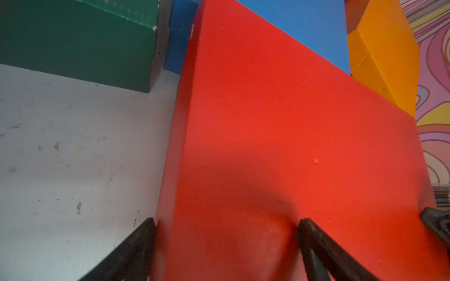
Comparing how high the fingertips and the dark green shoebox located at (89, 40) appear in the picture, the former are lower.
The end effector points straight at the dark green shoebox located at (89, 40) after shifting 0.10 m to the left and 0.10 m up.
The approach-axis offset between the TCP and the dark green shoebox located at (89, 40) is 0.08 m.
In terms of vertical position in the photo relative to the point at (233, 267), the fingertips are further up.
